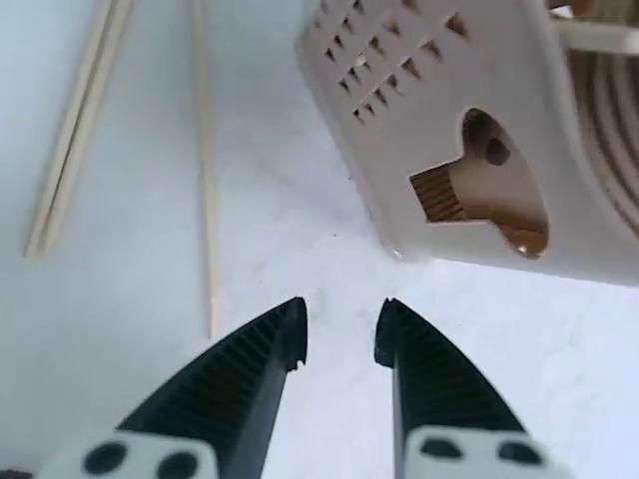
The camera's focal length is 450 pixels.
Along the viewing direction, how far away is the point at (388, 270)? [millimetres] 262 mm
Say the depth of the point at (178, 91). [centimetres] 22.8 cm
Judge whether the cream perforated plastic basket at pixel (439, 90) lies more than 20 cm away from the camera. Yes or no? no
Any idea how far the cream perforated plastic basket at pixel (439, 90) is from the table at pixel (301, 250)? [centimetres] 12.3 cm
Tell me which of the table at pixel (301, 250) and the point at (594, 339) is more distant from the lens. the point at (594, 339)
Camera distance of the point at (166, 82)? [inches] 8.9 in
